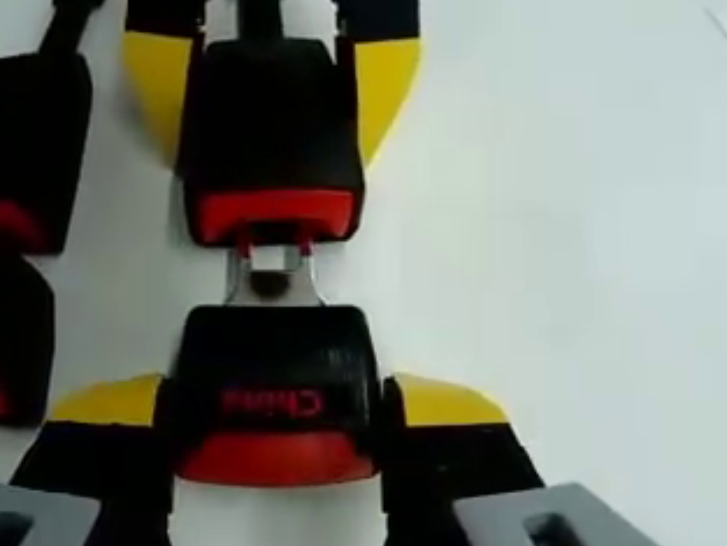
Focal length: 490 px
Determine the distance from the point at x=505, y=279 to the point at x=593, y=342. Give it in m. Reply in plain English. The estimated distance from the point at x=593, y=342 to the point at x=505, y=279 is 0.043 metres.
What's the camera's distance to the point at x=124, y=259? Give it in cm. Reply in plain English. Looking through the camera, the point at x=124, y=259 is about 14.3 centimetres away.
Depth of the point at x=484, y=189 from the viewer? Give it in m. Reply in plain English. The camera sees the point at x=484, y=189 at a depth of 0.184 metres.
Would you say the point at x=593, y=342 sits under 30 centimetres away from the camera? Yes.
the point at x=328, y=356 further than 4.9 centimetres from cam Yes.
